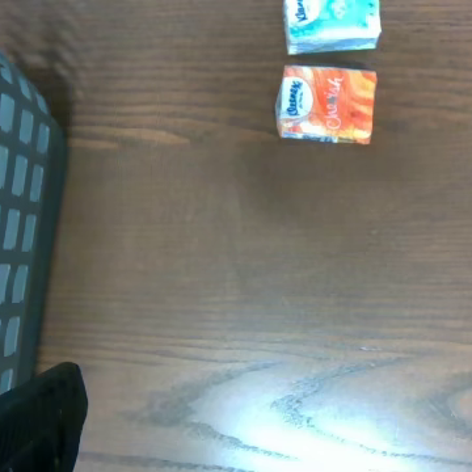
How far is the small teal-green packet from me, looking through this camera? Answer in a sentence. That's 33.3 centimeters.
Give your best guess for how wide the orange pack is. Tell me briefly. Approximately 7.3 centimeters.
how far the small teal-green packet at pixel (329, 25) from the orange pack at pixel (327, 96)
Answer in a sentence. They're about 5.8 centimeters apart.
